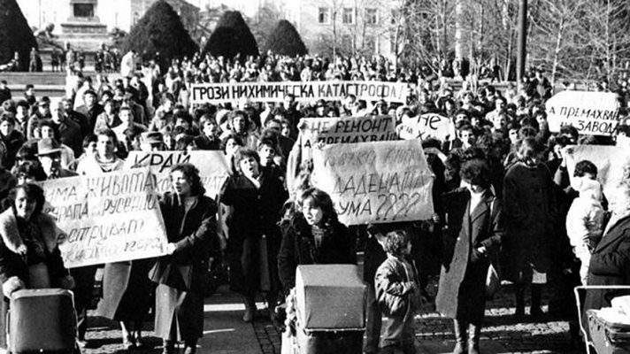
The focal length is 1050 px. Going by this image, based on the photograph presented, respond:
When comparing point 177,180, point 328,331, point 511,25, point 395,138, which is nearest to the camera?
point 328,331

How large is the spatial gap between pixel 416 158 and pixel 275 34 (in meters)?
47.6

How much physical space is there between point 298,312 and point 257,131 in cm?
744

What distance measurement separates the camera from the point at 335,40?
199ft

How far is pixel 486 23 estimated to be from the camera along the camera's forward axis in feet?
124

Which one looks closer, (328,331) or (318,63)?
(328,331)

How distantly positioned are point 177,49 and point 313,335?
40.7m

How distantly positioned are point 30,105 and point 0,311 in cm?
1178

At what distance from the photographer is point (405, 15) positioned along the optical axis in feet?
139

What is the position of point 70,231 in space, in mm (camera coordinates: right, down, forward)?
(-2120, 472, 9062)

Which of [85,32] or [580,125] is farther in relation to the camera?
[85,32]

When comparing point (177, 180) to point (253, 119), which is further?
point (253, 119)

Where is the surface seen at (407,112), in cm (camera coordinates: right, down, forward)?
(137, -95, 1554)

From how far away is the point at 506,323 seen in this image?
1052cm

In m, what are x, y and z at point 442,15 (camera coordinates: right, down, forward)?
(4.37, -5.52, 35.75)

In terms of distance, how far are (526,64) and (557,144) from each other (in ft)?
100

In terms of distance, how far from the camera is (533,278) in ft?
34.3

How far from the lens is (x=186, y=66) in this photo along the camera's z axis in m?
39.4

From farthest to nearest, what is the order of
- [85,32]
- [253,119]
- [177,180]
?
[85,32], [253,119], [177,180]

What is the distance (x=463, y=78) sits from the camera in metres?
40.6

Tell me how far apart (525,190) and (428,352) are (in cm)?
196

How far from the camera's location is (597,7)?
1283 inches

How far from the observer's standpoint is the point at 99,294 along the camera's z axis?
999 centimetres
